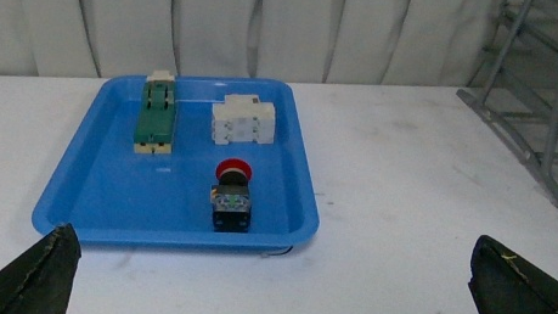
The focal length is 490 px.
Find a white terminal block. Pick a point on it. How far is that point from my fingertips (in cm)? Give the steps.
Where the fingertips would meet: pixel (265, 231), depth ≈ 10.2 cm
White terminal block: pixel (242, 123), depth ≈ 58.2 cm
Forward = object depth − fingertip depth = 58.2 − 10.2 = 48.0 cm
Right of the fingertips ≈ 1.4 cm
Down from the fingertips ≈ -2.8 cm
Total distance = √(forward² + right² + down²) = √(48.0² + 1.4² + (-2.8)²) = 48.1 cm
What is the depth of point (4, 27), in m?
0.691
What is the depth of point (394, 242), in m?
0.459
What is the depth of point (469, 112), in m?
0.682
